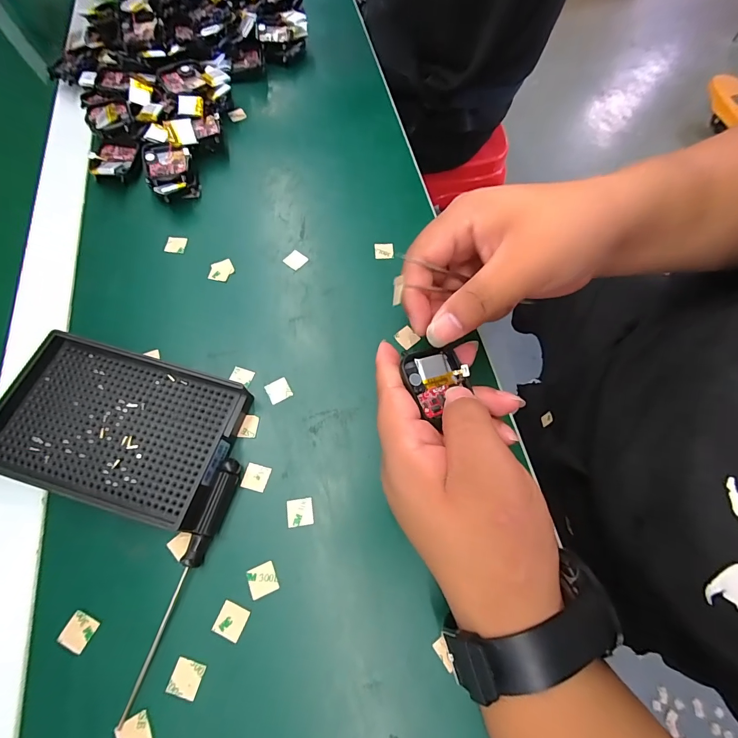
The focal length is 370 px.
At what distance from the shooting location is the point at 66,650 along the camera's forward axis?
19.5cm

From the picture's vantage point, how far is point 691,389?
0.248 metres

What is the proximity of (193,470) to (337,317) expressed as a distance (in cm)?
14.4

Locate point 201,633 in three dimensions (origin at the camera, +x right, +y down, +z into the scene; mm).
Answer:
(-90, 143, 200)

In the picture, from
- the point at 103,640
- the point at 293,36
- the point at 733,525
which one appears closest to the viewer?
the point at 733,525

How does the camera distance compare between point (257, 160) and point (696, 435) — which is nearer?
point (696, 435)

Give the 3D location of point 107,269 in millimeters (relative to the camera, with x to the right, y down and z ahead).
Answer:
(-209, -79, 296)

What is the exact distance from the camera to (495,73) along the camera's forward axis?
598 mm

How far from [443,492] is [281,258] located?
22.9cm

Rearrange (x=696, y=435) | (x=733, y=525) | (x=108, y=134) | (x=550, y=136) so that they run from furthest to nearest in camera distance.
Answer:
(x=550, y=136), (x=108, y=134), (x=696, y=435), (x=733, y=525)

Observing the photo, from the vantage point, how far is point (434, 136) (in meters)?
0.679

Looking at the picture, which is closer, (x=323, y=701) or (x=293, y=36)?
(x=323, y=701)

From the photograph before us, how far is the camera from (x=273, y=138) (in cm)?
36.6

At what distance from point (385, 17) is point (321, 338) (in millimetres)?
636

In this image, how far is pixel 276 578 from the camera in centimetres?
21.3

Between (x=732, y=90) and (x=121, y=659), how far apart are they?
2.260 metres

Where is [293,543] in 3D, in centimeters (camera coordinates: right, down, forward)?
(-4.5, 10.4, 22.0)

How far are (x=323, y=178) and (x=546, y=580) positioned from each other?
346 millimetres

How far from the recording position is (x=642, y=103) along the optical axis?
1549 millimetres

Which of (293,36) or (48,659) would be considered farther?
(293,36)

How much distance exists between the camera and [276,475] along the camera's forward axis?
0.774 ft

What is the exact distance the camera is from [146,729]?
0.184 m

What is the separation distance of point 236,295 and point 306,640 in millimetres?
233
